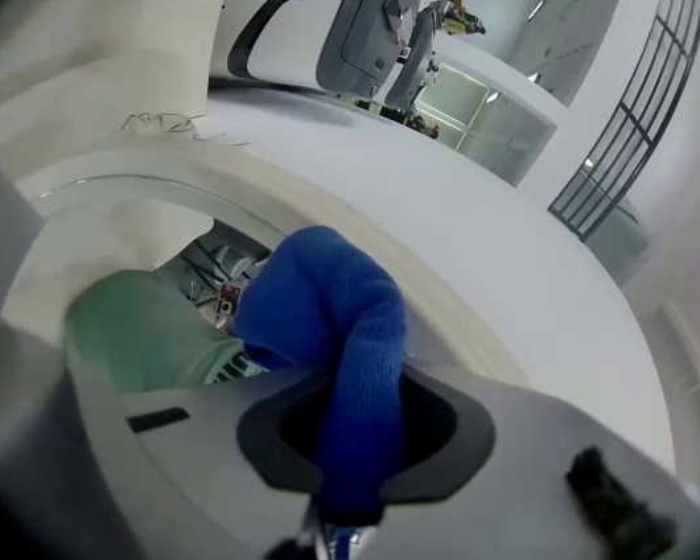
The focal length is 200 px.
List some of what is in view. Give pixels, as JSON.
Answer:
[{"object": "cloth", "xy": [342, 357]}]

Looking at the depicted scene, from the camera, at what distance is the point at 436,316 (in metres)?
0.115

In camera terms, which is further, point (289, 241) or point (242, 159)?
point (242, 159)

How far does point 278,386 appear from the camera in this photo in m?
0.078

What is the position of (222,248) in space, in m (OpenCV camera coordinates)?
(-0.811, -0.181, 1.162)

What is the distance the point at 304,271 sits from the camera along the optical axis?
0.372 ft

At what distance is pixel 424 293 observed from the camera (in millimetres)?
124

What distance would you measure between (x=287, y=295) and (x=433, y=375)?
86 millimetres

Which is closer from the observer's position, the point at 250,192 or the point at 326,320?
the point at 326,320

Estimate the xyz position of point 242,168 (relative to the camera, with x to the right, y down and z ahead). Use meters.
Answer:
(-0.102, -0.101, 0.159)

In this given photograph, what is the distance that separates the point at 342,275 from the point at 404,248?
6.6 cm

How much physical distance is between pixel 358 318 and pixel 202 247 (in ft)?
5.216

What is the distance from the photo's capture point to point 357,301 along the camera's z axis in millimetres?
103

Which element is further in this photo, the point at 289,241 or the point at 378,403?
the point at 289,241

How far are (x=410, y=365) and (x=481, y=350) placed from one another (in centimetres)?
5.4

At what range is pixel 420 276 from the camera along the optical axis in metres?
0.133

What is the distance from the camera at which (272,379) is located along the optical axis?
0.083 meters

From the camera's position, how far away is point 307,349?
10.9 cm
